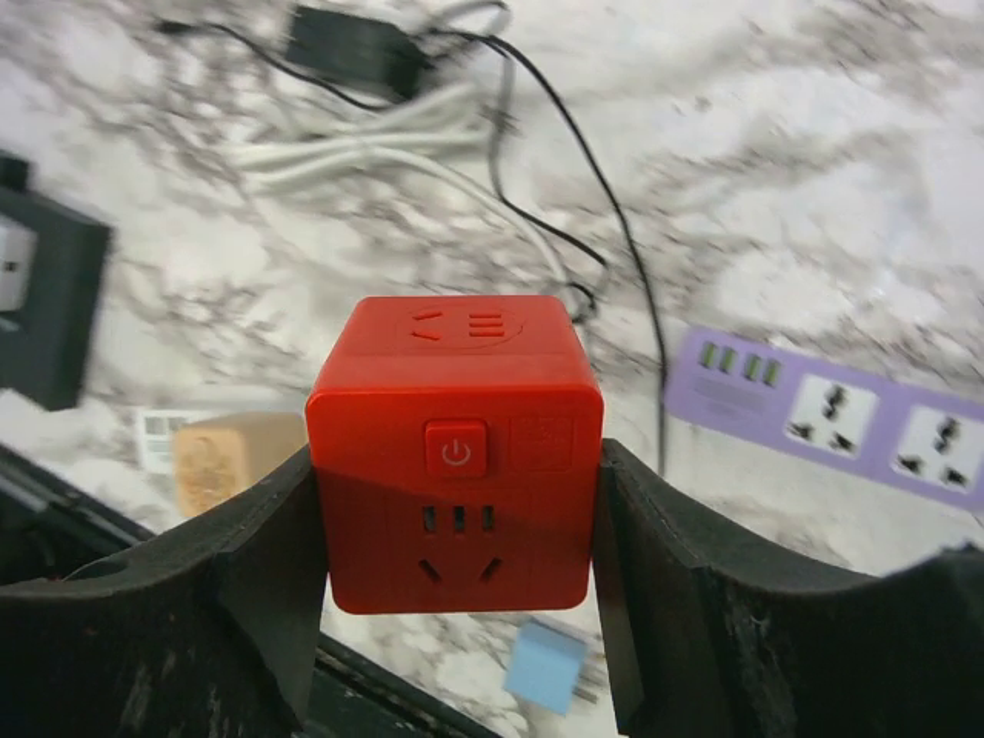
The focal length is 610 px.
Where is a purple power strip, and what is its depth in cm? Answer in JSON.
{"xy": [743, 395], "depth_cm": 30.5}
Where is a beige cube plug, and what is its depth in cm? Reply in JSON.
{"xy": [223, 454], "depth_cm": 34.4}
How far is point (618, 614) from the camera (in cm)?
10.6
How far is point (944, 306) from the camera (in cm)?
29.8
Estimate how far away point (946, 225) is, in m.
0.294
